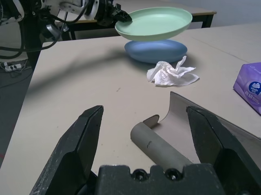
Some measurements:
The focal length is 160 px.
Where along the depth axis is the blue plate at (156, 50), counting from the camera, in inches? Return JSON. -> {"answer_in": 20.8}
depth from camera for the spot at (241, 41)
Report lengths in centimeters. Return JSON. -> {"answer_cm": 64.0}
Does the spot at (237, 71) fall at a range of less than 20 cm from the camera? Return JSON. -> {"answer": false}
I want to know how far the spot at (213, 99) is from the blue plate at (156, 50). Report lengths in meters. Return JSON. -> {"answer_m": 0.271}
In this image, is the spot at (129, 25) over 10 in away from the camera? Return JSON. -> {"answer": true}
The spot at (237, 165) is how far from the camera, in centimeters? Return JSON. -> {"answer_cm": 7.1}
